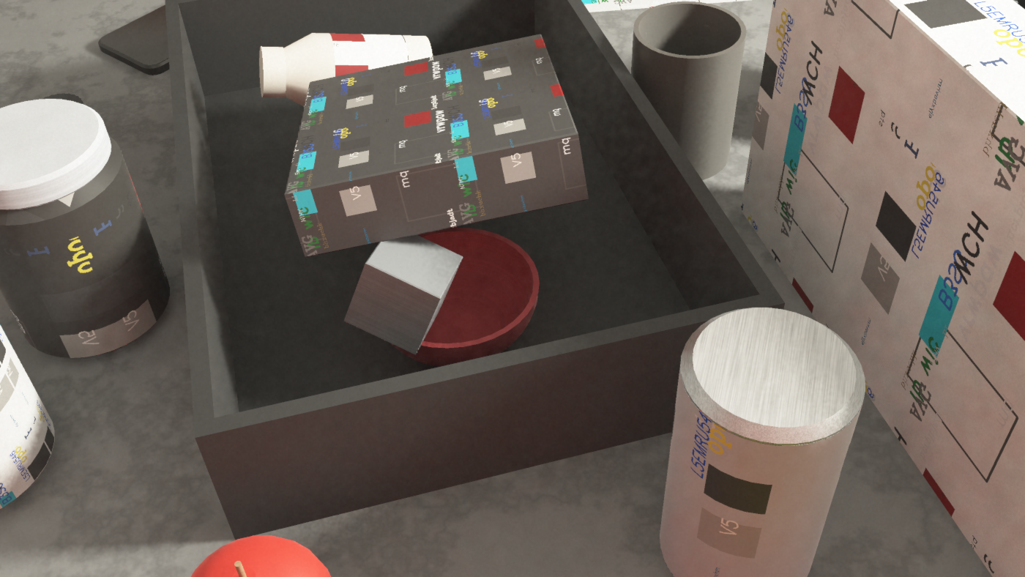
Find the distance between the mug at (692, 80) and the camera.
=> 23.4in
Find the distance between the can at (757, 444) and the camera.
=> 14.0in
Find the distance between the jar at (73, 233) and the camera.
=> 19.5in
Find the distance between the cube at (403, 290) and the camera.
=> 18.6in
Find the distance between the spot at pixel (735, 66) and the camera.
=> 23.7in
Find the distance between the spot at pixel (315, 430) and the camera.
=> 17.1in
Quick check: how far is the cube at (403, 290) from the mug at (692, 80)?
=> 9.1in
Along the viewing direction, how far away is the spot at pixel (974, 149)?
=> 15.6in
